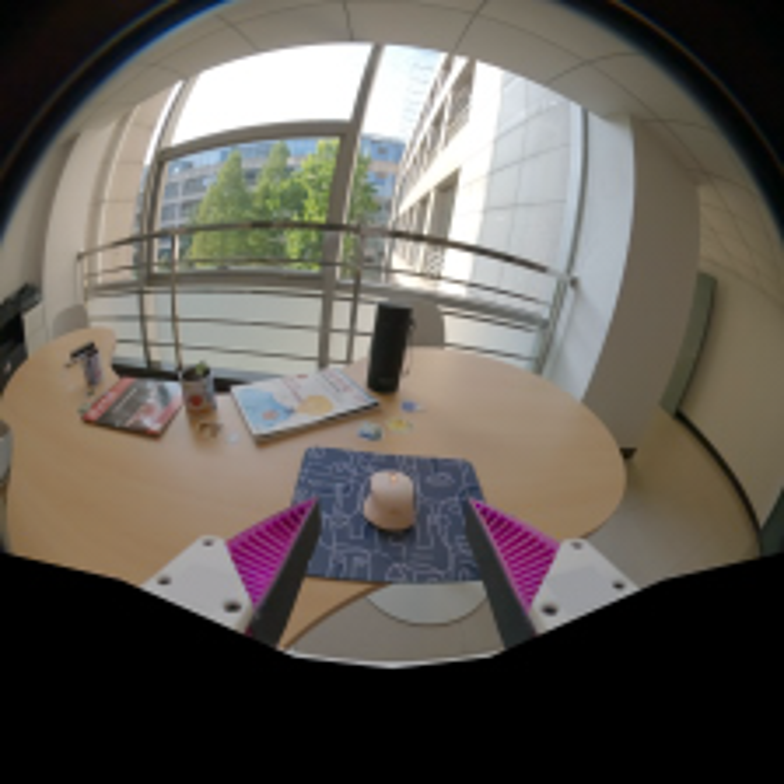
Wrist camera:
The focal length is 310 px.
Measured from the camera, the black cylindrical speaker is 67.8 centimeters away.
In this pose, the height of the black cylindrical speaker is 19.7 centimeters.
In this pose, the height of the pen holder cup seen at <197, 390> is 8.3 centimeters.
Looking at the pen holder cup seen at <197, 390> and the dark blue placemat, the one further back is the pen holder cup.
